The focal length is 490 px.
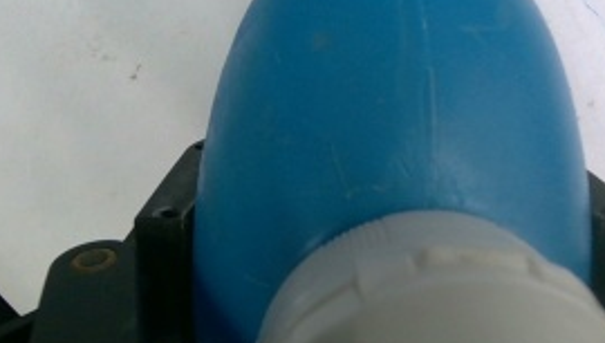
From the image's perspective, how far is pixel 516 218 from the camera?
0.234 ft

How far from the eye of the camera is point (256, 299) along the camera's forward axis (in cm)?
7.4

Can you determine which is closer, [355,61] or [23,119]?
[355,61]

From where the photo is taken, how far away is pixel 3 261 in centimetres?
24.0

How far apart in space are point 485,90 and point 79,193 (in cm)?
20.6

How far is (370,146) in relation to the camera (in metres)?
0.071

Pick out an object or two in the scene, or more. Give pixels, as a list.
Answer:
- pale screw cap (442, 319)

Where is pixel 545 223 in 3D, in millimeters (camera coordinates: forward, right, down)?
(73, 37, 8)

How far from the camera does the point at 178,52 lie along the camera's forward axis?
21.4 cm

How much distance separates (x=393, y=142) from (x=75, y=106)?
0.191 metres

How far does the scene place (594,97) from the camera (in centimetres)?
21.3

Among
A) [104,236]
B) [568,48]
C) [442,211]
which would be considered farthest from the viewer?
[104,236]

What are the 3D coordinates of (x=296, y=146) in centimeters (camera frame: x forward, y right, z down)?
(7.4, -0.1, -0.4)

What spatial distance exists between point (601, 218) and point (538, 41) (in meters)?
0.032

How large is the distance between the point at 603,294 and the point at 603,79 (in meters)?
0.169

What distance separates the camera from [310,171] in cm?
7.3

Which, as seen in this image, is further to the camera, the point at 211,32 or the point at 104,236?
the point at 104,236

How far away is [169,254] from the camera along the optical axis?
8.5 cm
